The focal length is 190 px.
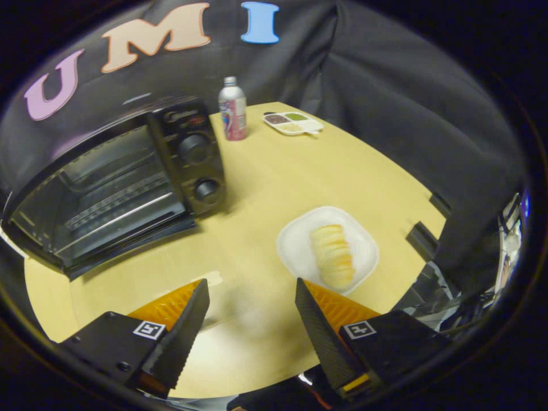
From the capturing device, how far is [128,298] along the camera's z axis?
6.52 inches

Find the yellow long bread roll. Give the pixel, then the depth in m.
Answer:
(332, 255), 0.219 m

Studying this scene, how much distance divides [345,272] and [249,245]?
0.440 ft

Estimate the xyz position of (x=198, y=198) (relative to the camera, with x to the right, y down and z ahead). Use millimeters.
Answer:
(-95, -10, 222)

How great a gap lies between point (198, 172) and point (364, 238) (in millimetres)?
254

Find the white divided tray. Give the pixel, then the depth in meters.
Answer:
[293,123], 0.497 meters

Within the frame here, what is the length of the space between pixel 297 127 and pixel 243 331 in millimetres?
527

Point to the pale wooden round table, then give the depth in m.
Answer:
(260, 182), 0.341 m

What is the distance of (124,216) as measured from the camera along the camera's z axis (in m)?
0.215

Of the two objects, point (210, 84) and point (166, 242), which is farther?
point (210, 84)

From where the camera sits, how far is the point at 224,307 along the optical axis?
0.595ft

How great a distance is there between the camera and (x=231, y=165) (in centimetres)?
37.9

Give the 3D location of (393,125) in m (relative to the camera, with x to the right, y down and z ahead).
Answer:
(0.554, -0.419, 0.647)

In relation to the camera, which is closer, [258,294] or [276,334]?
[276,334]

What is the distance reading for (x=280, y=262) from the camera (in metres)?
0.232

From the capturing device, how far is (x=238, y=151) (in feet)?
1.366

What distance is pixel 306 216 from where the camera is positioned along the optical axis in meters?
0.284

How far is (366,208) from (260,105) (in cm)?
66.0

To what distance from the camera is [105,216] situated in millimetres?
216

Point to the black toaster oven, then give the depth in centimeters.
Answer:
(117, 182), 23.9 centimeters

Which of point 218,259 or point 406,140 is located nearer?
point 218,259
